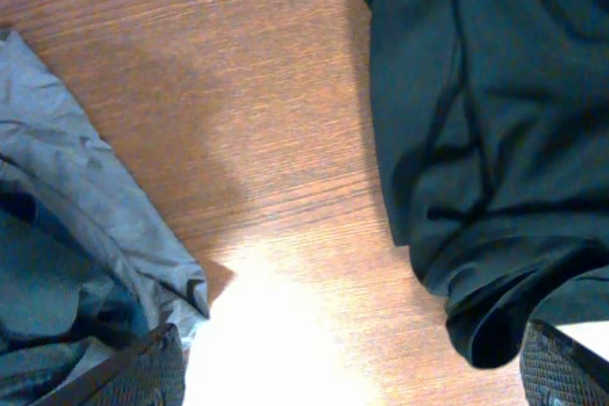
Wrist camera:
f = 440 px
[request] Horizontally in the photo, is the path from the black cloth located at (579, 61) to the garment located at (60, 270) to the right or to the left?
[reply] Left.
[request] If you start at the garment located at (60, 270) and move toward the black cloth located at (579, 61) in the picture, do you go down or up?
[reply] Up.
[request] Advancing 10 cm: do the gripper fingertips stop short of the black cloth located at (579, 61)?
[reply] Yes.
